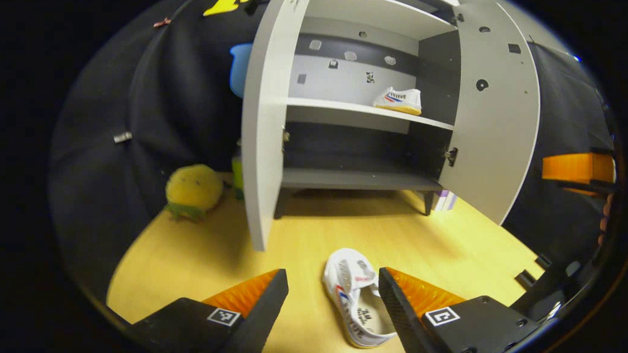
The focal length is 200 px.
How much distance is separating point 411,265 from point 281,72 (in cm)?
47.0

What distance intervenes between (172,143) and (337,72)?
75.2 cm

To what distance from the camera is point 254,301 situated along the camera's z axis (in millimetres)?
94

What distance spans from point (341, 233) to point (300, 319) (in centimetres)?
25.7

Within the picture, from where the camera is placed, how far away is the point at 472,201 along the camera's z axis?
34.6 centimetres

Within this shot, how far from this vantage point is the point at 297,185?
418mm

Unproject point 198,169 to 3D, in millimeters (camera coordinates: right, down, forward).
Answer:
(-322, -24, 462)

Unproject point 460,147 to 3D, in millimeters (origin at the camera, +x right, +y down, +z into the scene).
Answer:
(383, -91, 397)

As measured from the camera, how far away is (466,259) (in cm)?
31.7

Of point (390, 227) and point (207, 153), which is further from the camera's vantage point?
point (207, 153)

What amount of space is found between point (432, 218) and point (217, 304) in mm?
604

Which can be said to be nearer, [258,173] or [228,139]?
[258,173]

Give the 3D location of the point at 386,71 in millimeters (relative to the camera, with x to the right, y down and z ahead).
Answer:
(265, -460, 593)

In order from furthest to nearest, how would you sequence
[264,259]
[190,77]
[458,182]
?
1. [190,77]
2. [458,182]
3. [264,259]

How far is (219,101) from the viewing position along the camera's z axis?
63.6 cm

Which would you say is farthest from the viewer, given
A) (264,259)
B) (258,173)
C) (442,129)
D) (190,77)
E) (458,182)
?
(190,77)

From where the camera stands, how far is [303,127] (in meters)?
0.665

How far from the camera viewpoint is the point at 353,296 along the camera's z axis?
22.6 centimetres

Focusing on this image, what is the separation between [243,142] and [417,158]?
620 mm

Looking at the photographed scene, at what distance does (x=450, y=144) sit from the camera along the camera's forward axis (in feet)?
1.431

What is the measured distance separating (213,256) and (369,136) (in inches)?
26.12

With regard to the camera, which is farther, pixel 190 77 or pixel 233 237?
pixel 190 77

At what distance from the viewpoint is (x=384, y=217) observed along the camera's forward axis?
19.93 inches
